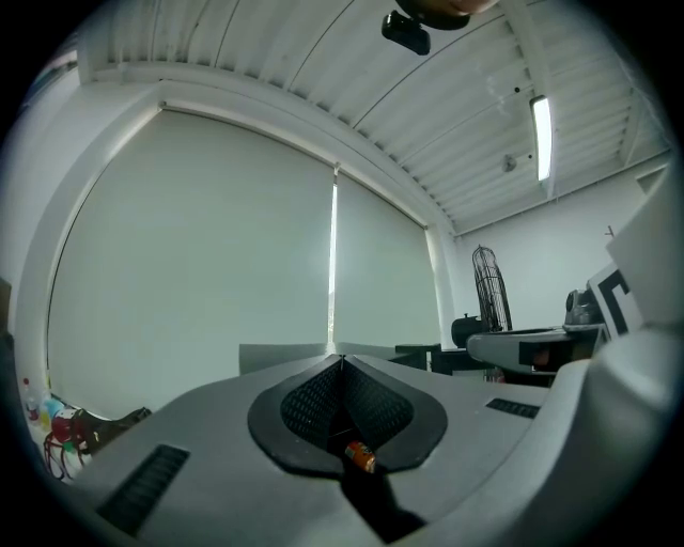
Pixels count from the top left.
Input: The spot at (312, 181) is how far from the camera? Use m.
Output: 1.28
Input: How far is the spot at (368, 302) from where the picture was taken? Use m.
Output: 1.30
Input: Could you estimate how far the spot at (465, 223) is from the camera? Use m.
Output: 2.68
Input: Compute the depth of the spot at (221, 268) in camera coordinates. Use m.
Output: 0.75
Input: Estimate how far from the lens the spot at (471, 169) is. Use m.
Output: 1.63
